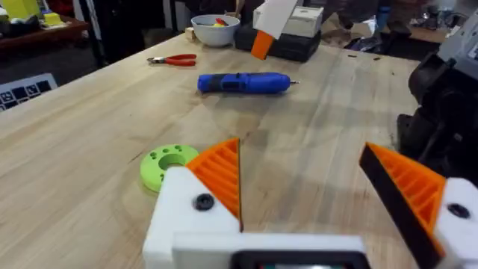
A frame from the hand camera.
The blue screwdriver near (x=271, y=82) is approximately 42 mm in width.
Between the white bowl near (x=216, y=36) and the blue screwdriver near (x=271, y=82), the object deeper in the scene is the white bowl.
